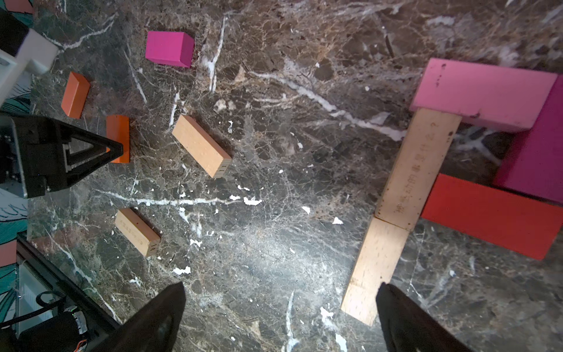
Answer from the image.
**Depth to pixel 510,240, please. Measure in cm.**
approx. 11.5 cm

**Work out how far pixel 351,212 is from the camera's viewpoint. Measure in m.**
approx. 0.165 m

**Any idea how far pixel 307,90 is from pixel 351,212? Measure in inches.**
approx. 4.2 in

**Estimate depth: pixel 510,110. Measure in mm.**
approx. 113 mm

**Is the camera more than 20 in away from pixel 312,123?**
no

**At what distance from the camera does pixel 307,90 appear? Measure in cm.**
approx. 17.5 cm

